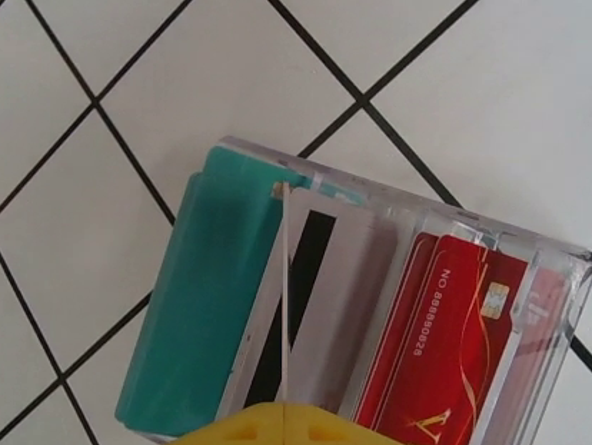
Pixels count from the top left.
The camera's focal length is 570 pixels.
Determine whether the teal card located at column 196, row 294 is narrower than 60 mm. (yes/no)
Yes
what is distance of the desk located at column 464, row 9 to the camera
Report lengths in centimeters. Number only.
21
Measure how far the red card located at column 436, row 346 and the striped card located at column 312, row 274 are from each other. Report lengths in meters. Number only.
0.04
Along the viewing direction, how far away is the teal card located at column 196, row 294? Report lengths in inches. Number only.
7
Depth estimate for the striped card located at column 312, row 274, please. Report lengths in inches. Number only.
7
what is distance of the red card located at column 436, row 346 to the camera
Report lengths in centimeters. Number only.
17
